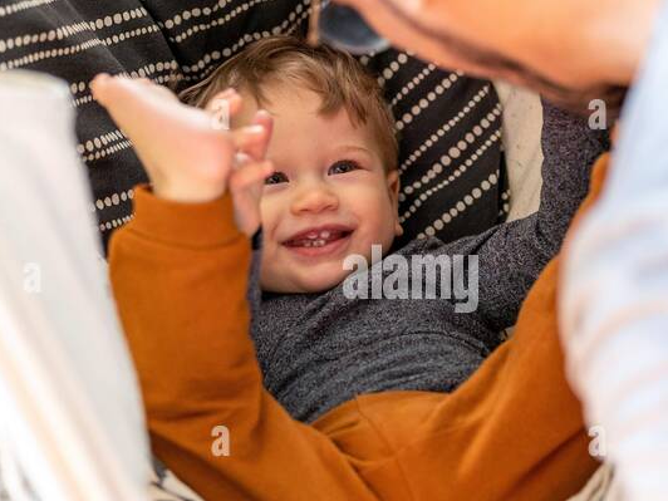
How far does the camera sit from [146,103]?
3.49 feet

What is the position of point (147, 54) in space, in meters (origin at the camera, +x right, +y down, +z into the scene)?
(-0.17, -0.17, 1.50)

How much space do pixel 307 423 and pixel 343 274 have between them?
192 mm

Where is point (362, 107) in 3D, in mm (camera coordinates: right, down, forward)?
(26, -130, 1519)

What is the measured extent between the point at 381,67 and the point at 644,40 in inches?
32.1

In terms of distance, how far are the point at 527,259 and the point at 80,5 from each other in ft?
1.44

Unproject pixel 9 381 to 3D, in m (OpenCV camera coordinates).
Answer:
(-0.15, 0.06, 0.79)

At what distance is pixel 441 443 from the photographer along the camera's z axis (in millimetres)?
1152

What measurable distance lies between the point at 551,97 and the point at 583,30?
0.30 feet

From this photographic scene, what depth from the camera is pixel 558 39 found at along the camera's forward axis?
0.80m

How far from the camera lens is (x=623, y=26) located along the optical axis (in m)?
0.79

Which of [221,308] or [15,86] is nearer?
[15,86]

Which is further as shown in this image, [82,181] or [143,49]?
[143,49]

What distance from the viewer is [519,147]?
1.53 metres

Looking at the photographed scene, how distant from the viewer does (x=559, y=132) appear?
129 centimetres

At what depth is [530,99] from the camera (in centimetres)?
149

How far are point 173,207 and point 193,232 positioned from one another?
0.02 metres

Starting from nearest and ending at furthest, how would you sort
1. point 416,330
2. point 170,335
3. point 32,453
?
point 32,453
point 170,335
point 416,330

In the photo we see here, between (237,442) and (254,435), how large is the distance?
20 millimetres

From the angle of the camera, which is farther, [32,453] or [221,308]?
[221,308]

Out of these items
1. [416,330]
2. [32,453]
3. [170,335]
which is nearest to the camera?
[32,453]

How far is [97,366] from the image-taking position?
2.81 feet

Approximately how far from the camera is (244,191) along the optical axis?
47.0 inches
